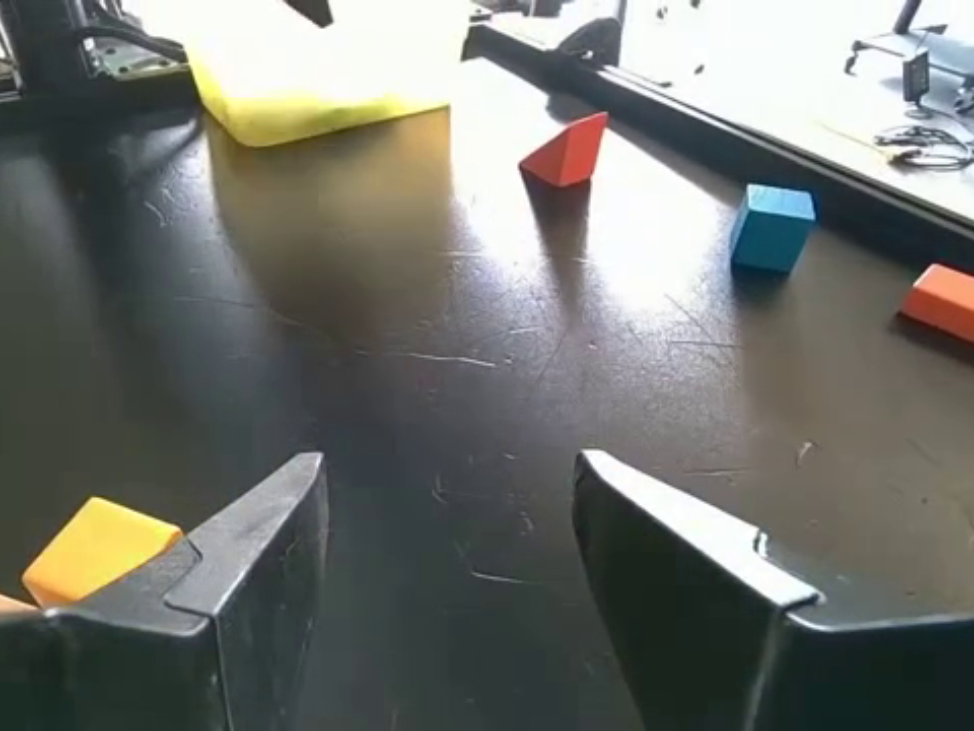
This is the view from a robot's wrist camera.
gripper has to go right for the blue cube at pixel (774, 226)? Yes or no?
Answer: yes
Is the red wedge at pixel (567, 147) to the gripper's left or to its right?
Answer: right
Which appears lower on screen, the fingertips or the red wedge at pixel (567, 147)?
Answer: the fingertips
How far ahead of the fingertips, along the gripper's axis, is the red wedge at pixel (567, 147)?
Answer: ~30.5 centimeters
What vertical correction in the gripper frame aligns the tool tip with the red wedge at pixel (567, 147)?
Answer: 4.2 centimeters up
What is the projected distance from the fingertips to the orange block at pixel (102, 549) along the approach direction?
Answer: ~5.5 centimeters
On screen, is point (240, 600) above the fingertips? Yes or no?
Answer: no
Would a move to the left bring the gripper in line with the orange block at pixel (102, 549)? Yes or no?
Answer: yes
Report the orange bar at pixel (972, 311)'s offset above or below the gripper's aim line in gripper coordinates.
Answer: 2.0 centimeters down
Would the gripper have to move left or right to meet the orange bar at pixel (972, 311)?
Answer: right
